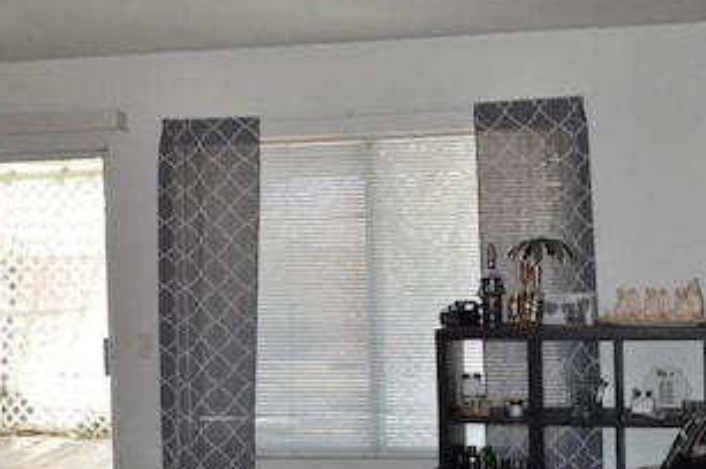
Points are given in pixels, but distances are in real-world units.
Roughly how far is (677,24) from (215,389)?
274cm

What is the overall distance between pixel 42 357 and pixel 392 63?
7.84 feet

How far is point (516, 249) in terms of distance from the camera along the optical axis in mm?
4848

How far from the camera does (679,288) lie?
487 cm

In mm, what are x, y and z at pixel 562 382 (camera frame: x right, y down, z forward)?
(961, 683, 4908)

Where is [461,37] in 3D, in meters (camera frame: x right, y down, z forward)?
(0.50, -0.91, 5.07)

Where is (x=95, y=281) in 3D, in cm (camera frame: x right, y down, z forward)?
(-133, 25, 553)

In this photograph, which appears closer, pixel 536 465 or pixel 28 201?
pixel 536 465

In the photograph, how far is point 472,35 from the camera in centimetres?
505

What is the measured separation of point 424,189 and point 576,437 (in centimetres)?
135

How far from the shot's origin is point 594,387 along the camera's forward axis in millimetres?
4800

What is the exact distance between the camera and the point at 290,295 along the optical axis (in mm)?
5219

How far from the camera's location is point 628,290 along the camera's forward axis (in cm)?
479

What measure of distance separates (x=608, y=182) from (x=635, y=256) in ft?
1.19

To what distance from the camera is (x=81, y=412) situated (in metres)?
5.68

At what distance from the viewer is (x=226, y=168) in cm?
515

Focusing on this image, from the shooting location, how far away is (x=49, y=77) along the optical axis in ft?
17.7

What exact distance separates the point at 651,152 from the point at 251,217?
6.17ft

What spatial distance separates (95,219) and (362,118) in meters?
1.51
